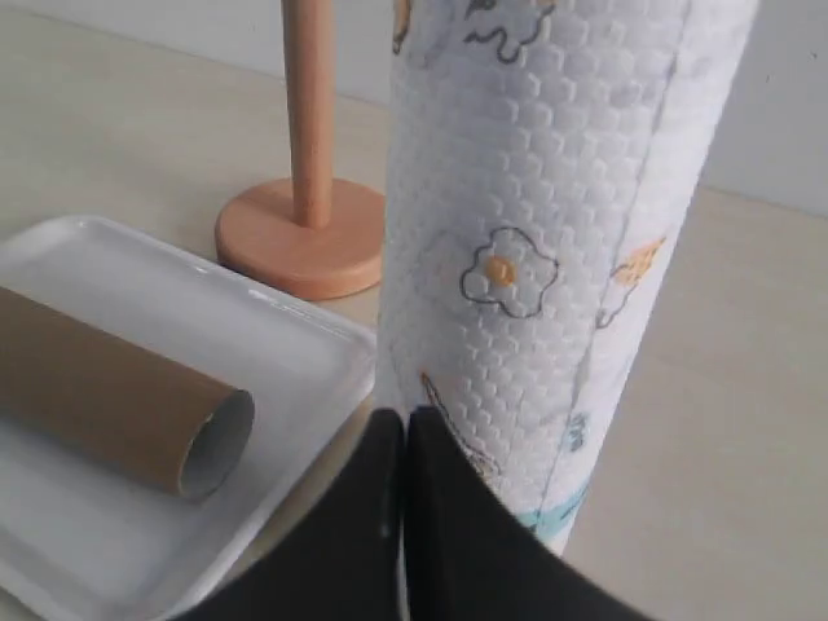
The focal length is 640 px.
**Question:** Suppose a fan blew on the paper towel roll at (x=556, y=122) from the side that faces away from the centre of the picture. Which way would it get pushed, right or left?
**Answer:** left

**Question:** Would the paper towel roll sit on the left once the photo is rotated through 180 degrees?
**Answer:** yes

